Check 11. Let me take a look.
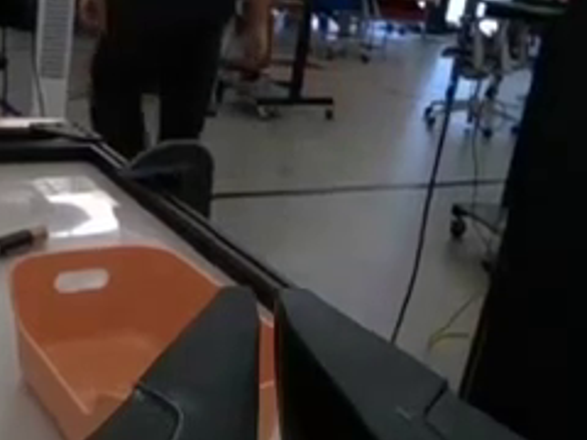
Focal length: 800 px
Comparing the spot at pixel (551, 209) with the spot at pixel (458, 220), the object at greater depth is the spot at pixel (458, 220).
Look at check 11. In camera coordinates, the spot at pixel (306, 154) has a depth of 4.39 m.
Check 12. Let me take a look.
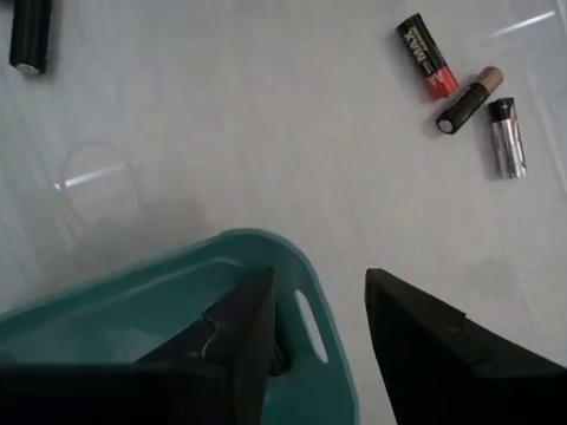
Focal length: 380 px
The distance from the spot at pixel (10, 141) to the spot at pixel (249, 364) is 0.17 m.
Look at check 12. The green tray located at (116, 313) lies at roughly 0.18 m from the camera.
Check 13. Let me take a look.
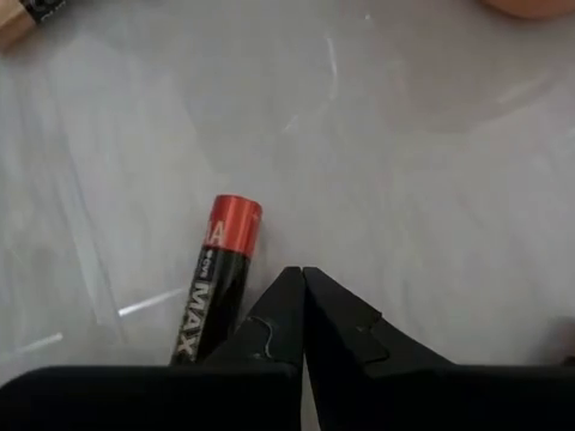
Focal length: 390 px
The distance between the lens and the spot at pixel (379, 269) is 0.12 m.
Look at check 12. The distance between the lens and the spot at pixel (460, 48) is 0.23 m.
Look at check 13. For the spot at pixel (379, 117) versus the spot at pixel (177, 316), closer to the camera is the spot at pixel (177, 316).
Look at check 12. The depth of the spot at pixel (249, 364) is 0.07 m.
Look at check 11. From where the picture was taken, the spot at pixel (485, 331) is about 1.75 m away.
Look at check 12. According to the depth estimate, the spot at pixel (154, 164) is 0.19 m from the camera.
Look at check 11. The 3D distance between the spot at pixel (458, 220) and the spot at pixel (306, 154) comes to 1.11 m.
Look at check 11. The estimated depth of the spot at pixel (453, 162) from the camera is 4.57 m.
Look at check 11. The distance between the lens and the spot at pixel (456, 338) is 2.58 m.
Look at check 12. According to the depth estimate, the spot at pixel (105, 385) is 0.04 m from the camera.
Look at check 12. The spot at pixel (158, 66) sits 0.19 m from the camera.
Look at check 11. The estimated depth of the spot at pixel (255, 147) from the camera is 4.39 m.
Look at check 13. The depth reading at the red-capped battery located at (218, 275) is 0.10 m.
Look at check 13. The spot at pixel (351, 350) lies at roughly 0.06 m from the camera.
